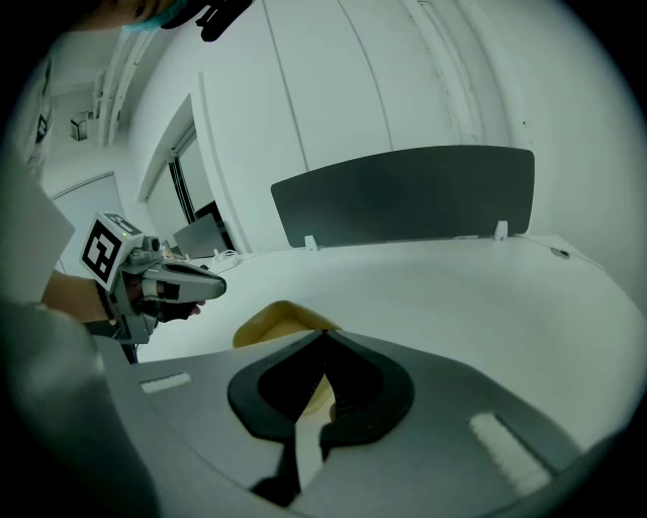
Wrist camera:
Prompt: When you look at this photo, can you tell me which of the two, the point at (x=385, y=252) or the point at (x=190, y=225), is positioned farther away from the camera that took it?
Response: The point at (x=190, y=225) is the farther one.

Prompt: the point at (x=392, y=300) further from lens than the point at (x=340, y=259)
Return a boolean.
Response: False

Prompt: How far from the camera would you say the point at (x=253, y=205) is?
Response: The camera is 67.4 centimeters from the point at (x=253, y=205).

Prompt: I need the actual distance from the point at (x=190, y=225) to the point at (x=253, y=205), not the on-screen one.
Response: Around 52.4 centimeters, point to point.

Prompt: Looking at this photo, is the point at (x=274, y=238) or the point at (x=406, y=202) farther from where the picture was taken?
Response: The point at (x=274, y=238), it's more distant.

